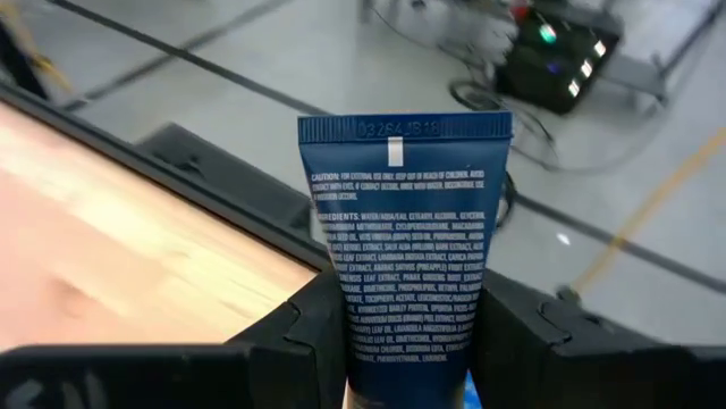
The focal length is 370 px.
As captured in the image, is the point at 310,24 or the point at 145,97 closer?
the point at 145,97

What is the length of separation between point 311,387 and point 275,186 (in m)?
0.779

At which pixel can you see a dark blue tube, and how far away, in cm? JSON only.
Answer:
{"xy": [404, 250], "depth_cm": 7.8}

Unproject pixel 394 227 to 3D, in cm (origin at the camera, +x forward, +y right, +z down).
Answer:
(7.7, 0.6, 0.4)

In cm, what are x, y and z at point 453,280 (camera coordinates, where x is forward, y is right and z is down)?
(7.9, 1.9, 1.6)

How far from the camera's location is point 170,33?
6.838 feet

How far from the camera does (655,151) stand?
1.904 m

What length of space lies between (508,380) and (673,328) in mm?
1600

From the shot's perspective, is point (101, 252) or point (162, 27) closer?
point (101, 252)

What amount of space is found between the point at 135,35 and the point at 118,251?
7.398 ft

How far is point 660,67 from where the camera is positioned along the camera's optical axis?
7.438ft

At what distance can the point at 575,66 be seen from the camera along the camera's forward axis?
6.243 feet

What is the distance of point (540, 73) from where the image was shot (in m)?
2.008

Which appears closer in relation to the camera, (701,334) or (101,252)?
(101,252)

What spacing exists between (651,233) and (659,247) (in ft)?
0.217

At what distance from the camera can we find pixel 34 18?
2025mm

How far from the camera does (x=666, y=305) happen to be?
129.8 cm

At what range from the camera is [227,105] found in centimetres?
173.3
